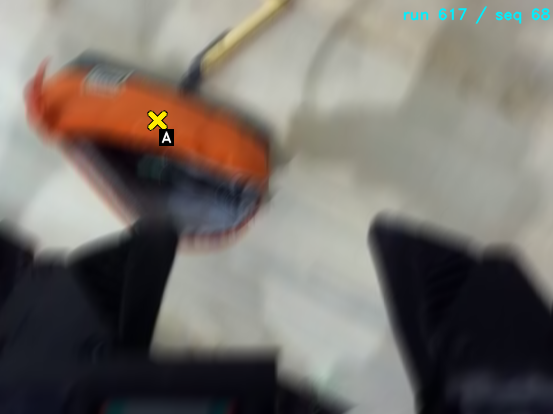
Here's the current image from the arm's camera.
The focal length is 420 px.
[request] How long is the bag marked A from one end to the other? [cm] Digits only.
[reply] 20.8
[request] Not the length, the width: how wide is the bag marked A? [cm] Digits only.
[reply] 11.3
